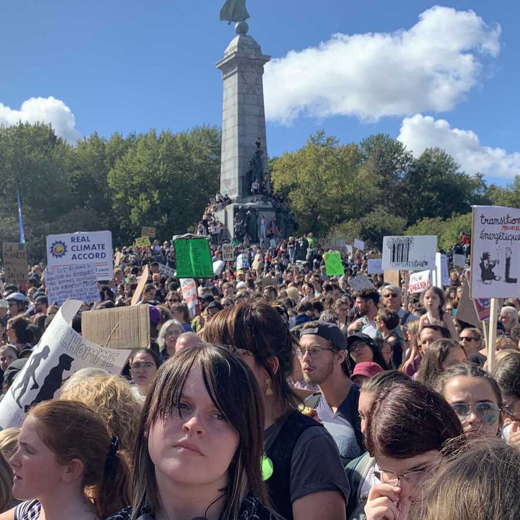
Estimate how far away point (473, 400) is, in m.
2.81
